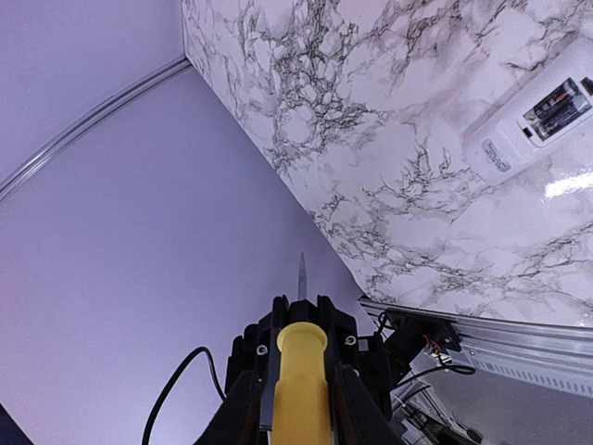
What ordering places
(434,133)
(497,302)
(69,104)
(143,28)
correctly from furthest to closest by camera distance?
(69,104)
(143,28)
(497,302)
(434,133)

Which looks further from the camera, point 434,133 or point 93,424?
point 93,424

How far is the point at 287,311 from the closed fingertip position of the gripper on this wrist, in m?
0.040

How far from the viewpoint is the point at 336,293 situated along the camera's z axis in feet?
2.386

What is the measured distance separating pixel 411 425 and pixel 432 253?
1.197 m

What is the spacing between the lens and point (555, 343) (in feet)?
0.817

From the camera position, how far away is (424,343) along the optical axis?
494mm

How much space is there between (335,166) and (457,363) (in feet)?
1.357

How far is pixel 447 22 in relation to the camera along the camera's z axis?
177 mm

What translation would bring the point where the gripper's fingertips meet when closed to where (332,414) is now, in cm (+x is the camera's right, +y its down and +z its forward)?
(1.0, 0.5, -1.4)

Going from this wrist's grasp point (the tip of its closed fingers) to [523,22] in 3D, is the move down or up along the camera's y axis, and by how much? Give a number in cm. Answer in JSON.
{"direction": "up", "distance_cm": 17.1}

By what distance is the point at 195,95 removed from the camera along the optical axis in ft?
2.398

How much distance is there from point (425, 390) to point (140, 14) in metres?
1.121

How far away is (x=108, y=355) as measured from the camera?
1.952ft

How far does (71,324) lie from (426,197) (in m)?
0.742

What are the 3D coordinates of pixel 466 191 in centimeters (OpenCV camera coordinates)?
(16.5, -2.7, 26.7)

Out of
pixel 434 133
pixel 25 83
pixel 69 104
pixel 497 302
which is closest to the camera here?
pixel 434 133

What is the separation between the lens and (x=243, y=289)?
2.246 ft

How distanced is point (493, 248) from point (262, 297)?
512 mm

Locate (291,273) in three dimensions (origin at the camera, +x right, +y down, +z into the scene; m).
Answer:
(0.005, 0.121, 0.712)

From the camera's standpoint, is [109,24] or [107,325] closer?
[109,24]

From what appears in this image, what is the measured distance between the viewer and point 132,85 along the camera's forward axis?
26.47 inches

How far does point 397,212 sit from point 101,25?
0.596 meters

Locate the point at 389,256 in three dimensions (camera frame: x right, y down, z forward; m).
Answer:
(0.155, 0.056, 0.475)

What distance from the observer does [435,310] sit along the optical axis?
0.449 meters

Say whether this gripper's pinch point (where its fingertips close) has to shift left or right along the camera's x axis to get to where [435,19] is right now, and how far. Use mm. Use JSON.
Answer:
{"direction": "right", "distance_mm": 103}
